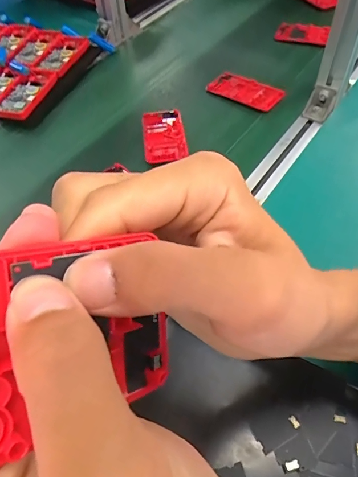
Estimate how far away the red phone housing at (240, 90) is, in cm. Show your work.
Opposite edges: (213, 80), (278, 103)
Real size ≈ 11.4 cm
Apparent size = √((278 - 213)² + (103 - 80)²) = 69 px
Focal length ≈ 380 px
Distance from the camera = focal length × real size / apparent size = 380 × 11.4 / 69 = 62.8 cm
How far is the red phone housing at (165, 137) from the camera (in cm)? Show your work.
Opposite edges: (160, 111), (167, 163)
Real size ≈ 8.0 cm
Apparent size = √((167 - 160)² + (163 - 111)²) = 52 px
Distance from the camera = focal length × real size / apparent size = 380 × 8.0 / 52 = 58.5 cm
